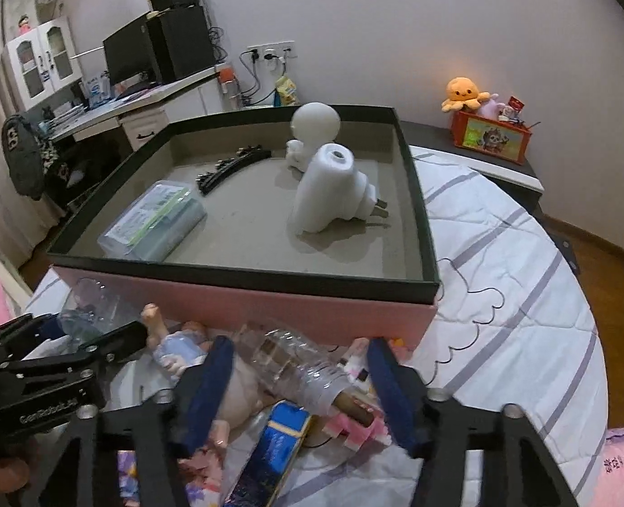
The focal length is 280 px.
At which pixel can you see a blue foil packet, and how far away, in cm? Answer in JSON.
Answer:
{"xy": [264, 464], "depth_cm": 9.9}

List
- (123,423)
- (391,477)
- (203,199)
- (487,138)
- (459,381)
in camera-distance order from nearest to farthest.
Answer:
(123,423) < (391,477) < (459,381) < (203,199) < (487,138)

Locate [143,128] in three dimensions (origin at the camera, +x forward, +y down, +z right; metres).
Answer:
(0.957, -0.556, -0.716)

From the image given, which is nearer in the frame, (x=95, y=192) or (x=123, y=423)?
(x=123, y=423)

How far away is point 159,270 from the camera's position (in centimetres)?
12.9

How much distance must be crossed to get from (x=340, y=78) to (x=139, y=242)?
1256 mm

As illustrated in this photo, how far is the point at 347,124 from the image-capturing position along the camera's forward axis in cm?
27.7

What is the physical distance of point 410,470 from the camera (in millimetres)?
98

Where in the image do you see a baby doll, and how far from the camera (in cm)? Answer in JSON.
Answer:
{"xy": [178, 351], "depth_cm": 12.8}

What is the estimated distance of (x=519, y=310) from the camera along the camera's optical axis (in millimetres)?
149

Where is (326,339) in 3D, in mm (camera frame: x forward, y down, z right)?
(147, 46, 8)

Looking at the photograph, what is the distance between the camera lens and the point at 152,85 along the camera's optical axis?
1049mm

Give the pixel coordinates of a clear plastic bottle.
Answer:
(300, 365)

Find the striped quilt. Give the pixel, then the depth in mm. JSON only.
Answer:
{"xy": [508, 288], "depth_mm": 162}

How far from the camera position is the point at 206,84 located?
3.497 ft

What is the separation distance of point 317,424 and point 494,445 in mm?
92

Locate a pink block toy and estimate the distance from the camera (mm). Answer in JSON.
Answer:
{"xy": [357, 438], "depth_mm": 103}

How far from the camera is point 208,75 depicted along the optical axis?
1.057 metres

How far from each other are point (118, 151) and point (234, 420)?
2.093 m

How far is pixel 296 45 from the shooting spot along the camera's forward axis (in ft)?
3.389

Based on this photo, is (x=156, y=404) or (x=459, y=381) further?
(x=459, y=381)

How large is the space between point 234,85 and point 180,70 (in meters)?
0.296
